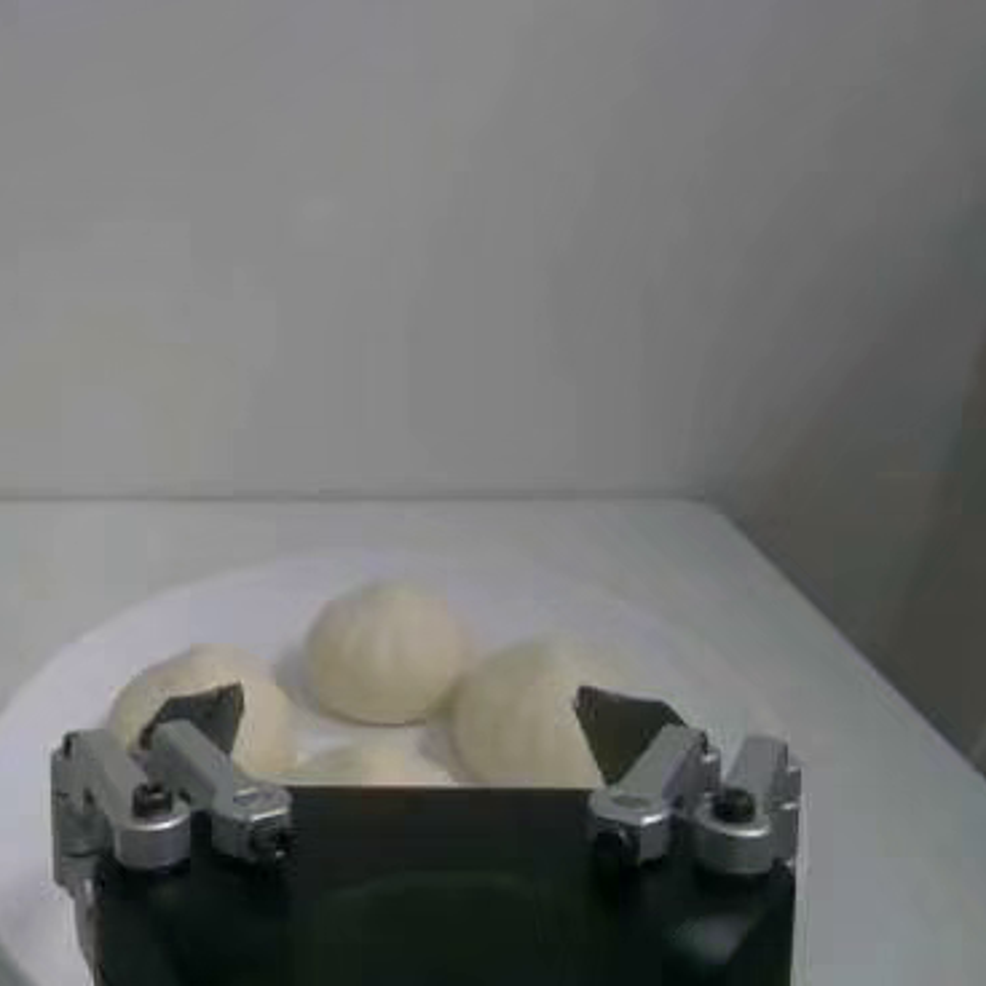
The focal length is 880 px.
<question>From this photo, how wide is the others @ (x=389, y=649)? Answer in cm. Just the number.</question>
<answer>7.4</answer>
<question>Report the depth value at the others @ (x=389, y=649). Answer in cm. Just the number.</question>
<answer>37.4</answer>
